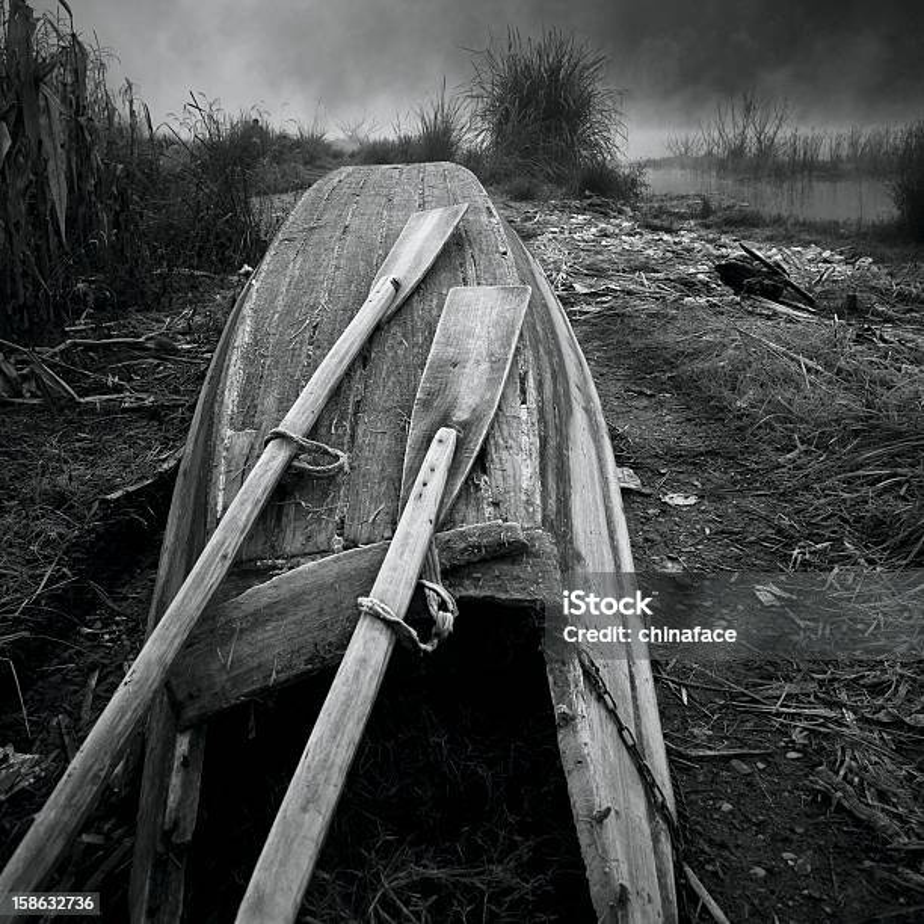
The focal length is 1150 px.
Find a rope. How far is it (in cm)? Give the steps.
Location: (409, 630)
Edge pixels: (360, 612), (455, 618)
Apparent size = sqrt((455 - 360)**2 + (618 - 612)**2) = 95 px
Physical size ~ 16.4 cm
Distance = focal length * physical size / apparent size = 1150 * 16.4 / 95 = 198.5 cm
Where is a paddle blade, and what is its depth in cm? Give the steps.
Location: (465, 376)
Edge pixels: (402, 503), (495, 286)
Apparent size = sqrt((495 - 402)**2 + (503 - 286)**2) = 236 px
Physical size ~ 51.5 cm
Distance = focal length * physical size / apparent size = 1150 * 51.5 / 236 = 251.0 cm
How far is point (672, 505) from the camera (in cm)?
332.1
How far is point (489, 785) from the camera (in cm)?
207.8
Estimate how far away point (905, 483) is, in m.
3.20
